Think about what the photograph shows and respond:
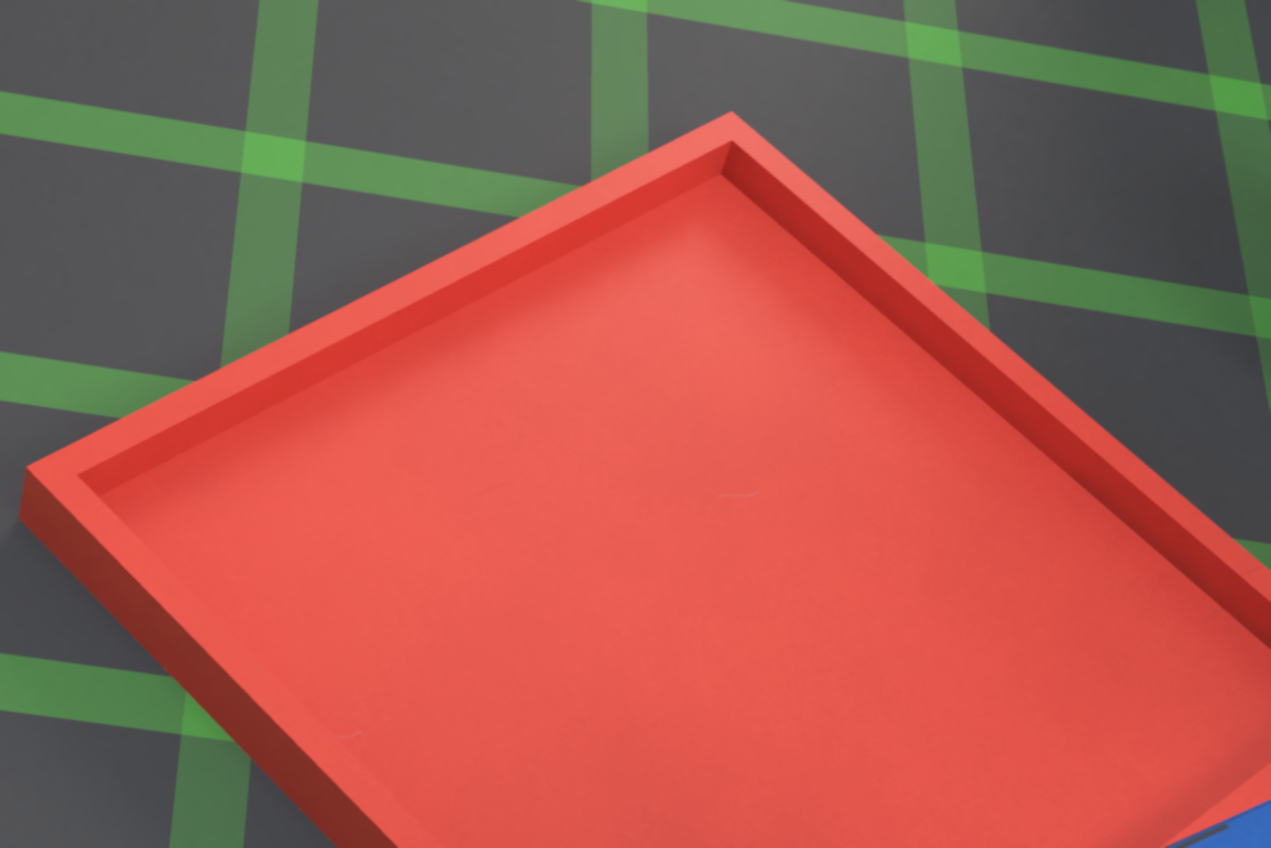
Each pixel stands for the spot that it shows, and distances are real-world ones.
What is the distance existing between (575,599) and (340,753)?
1.93 inches

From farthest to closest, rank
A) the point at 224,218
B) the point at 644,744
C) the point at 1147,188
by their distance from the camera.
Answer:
the point at 1147,188, the point at 224,218, the point at 644,744

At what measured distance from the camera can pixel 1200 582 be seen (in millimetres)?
501

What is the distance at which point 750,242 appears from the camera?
530 millimetres

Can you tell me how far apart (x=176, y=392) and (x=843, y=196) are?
0.124m

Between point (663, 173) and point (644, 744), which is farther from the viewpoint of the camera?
point (663, 173)

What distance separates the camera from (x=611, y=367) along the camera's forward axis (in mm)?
505

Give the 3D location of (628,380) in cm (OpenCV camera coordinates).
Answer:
(-0.1, -0.6, 50.4)

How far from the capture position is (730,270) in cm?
52.5

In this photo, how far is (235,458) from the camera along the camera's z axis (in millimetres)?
477

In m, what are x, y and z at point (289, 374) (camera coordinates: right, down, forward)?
(-0.048, -0.007, 0.483)

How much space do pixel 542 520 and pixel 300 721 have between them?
0.057 meters

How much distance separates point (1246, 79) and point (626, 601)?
17.6cm

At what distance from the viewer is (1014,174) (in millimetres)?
560

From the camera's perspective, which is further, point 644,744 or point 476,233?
point 476,233

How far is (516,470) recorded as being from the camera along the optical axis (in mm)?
487

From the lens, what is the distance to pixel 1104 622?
49.3cm

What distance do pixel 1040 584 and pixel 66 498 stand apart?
13.7cm

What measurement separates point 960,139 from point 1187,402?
0.200 feet

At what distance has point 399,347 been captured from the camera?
1.635 feet

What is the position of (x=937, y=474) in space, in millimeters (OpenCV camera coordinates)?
(44, 7, 505)

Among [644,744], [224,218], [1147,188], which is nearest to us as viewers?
[644,744]

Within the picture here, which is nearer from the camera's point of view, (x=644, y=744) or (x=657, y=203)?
(x=644, y=744)
